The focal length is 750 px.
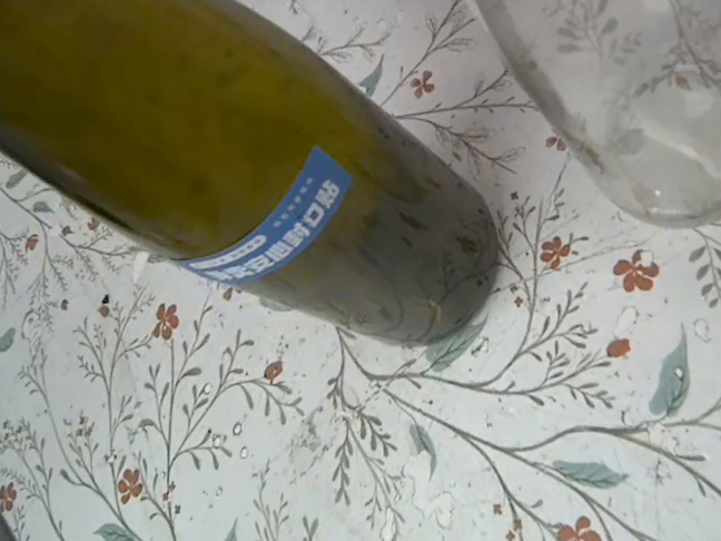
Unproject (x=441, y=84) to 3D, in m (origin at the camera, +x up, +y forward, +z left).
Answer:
(0.090, 0.371, -0.043)

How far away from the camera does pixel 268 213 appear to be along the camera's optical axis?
8.47 inches

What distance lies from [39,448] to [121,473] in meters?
0.07

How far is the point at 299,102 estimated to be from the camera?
0.696 feet

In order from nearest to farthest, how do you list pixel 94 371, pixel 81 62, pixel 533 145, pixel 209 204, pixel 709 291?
1. pixel 81 62
2. pixel 209 204
3. pixel 709 291
4. pixel 533 145
5. pixel 94 371

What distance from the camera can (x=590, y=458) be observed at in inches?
11.24

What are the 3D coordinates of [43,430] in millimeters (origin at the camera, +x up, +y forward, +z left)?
(-80, 461, 174)

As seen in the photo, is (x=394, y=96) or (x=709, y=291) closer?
(x=709, y=291)

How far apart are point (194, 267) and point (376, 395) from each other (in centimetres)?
14.0

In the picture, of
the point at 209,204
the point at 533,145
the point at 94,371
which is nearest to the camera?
the point at 209,204

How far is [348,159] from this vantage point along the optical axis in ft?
0.74

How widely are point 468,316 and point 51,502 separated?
10.17 inches

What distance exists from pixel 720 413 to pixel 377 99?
220mm

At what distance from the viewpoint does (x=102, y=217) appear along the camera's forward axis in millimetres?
208

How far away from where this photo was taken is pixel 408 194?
0.26 m

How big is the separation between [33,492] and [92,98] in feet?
1.08

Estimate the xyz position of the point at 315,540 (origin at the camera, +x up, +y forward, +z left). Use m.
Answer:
(-0.106, 0.344, 0.016)

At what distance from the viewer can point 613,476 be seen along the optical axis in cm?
27.9

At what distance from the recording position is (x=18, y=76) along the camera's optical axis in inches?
6.86

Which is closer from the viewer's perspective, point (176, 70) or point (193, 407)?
point (176, 70)

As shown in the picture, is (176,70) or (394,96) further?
(394,96)

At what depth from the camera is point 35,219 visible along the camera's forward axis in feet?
1.73

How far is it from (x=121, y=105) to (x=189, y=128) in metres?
0.02
